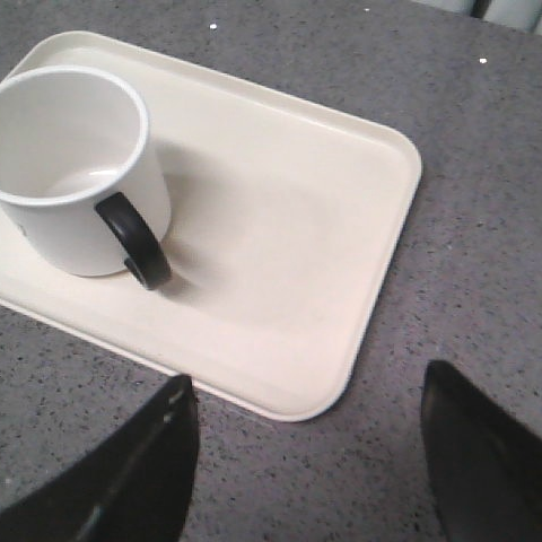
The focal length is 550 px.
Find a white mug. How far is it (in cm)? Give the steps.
Location: (55, 143)
Opposite edges: (37, 69), (88, 276)
Size in the image = √((88 − 37)² + (276 − 69)²) = 213 px
Actual size ≈ 11.7 cm
Distance = focal length × actual size ÷ size in the image = 550 × 11.7 ÷ 213 = 30.2 cm
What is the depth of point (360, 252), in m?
0.363
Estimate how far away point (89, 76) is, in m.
0.309
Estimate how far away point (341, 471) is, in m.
0.300
